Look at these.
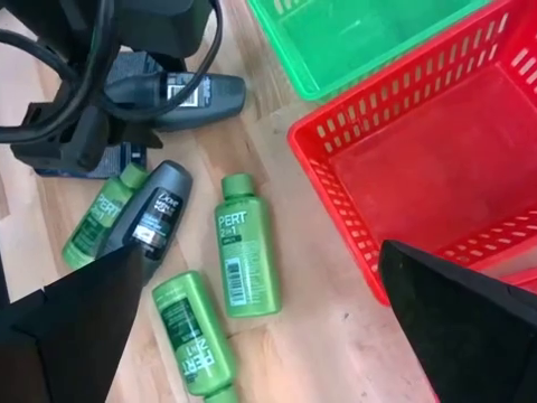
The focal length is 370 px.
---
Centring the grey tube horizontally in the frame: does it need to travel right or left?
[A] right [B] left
[A]

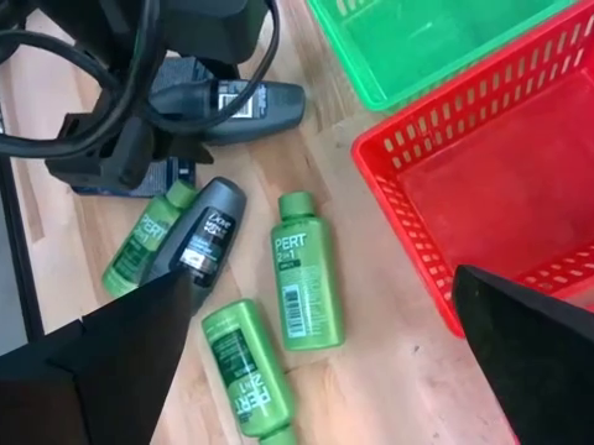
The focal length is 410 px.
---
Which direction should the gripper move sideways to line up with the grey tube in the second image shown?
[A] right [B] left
[B]

